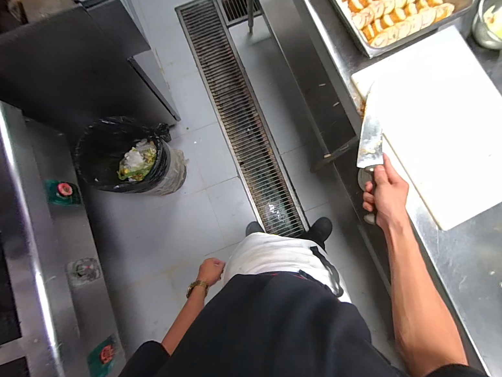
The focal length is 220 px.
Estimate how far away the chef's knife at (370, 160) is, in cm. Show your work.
Edges: (373, 81), (372, 224)
Actual size across the view ≈ 35.4 cm
Apparent size = √((373 - 372)² + (224 - 81)²) = 143 px
Depth = focal length · actual size / apparent size = 220 · 35.4 / 143 = 54.5 cm
